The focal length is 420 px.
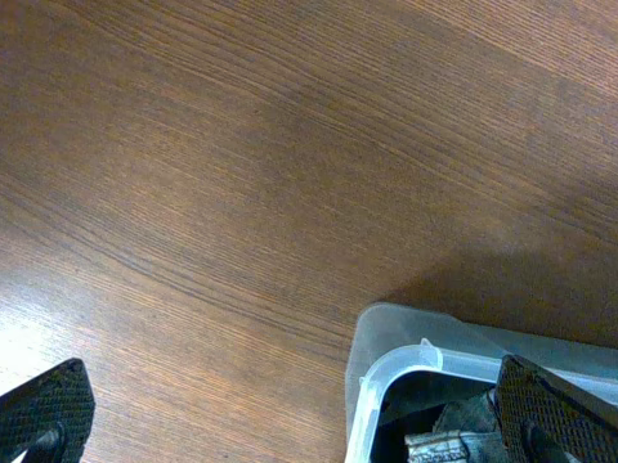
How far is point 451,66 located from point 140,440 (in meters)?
0.398

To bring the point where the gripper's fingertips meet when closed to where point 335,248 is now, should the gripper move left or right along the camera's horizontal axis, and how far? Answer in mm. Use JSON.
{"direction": "right", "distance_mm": 24}

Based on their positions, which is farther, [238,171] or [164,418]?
[164,418]

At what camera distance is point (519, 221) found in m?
0.334

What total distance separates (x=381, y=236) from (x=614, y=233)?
0.186m

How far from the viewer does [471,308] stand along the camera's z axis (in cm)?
34.3

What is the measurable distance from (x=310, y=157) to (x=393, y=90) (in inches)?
3.14

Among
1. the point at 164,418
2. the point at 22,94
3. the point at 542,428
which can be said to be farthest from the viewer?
the point at 164,418

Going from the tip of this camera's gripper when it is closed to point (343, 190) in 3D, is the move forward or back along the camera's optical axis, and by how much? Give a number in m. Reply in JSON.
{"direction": "forward", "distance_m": 0.232}

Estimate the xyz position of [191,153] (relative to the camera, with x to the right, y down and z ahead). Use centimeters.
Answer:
(-9.1, -6.0, 32.0)

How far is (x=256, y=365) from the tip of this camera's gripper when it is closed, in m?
0.266

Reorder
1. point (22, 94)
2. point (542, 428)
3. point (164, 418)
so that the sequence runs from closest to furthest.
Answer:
point (542, 428) → point (22, 94) → point (164, 418)

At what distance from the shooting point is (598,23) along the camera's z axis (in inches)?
12.32

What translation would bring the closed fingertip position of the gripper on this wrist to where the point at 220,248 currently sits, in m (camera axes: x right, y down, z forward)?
(-0.067, -0.020, 0.236)

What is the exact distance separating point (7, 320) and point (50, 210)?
0.103 meters

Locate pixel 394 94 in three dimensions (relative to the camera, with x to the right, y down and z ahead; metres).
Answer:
(0.065, -0.104, 0.317)

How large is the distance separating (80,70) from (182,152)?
9.7 cm

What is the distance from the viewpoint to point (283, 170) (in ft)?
1.062

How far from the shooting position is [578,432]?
0.069 meters

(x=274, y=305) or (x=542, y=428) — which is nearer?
(x=542, y=428)

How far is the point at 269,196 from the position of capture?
1.071ft

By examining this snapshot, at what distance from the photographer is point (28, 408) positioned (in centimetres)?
7.2

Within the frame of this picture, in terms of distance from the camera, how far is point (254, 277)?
0.336 meters

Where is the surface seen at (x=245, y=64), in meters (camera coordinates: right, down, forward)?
(-0.048, -0.125, 0.312)

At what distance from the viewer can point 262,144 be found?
0.321m

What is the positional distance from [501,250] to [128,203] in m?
0.298
